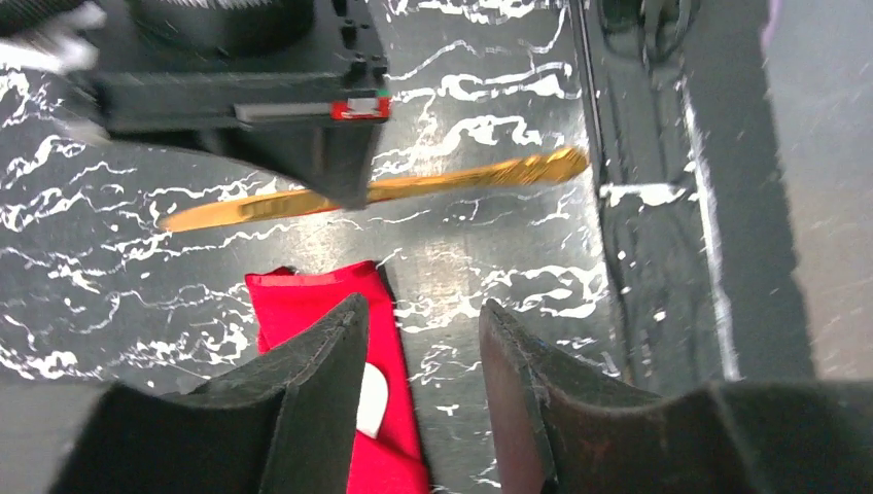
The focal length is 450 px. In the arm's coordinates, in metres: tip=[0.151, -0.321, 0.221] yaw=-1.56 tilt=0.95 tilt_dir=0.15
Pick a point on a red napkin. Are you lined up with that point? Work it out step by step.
Red napkin: pixel (292, 297)
Going straight down, the gripper lands at: (475, 288)
Offset right in the picture: about -0.140 m
Offset up in the picture: about -0.007 m
Picture right, in the arm's axes = (cos(yaw), sin(yaw)) = (cos(-1.56), sin(-1.56)) = (0.011, -1.000)
Picture up, in the arm's axes = (-sin(yaw), cos(yaw)) = (1.000, 0.011)
Move = offset right * picture right + offset up * picture up = -0.140 * (0.011, -1.000) + (-0.007) * (1.000, 0.011) = (-0.009, 0.140) m
Goal = tip + move = (0.151, -0.321) + (-0.009, 0.140) = (0.142, -0.181) m
Length of the move = sqrt((-0.009)^2 + 0.140^2) = 0.140 m
Lined up (within 0.02 m)? 0.140 >= 0.02, so no
